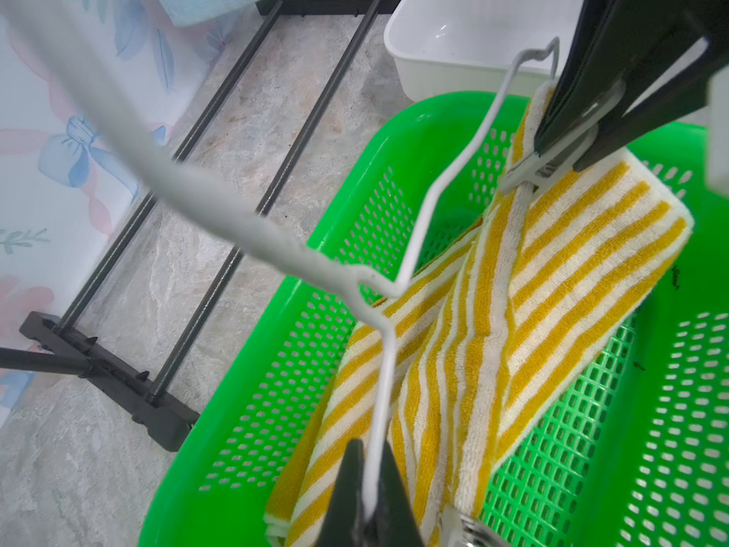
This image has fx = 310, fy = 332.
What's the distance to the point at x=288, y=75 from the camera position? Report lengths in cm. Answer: 47.1 cm
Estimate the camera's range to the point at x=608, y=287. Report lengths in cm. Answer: 18.8 cm
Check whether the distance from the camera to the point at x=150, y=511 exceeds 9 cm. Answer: yes
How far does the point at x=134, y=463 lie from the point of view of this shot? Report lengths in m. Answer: 0.305 m
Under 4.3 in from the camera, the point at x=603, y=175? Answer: no
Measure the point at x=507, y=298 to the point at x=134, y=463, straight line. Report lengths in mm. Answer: 370 mm
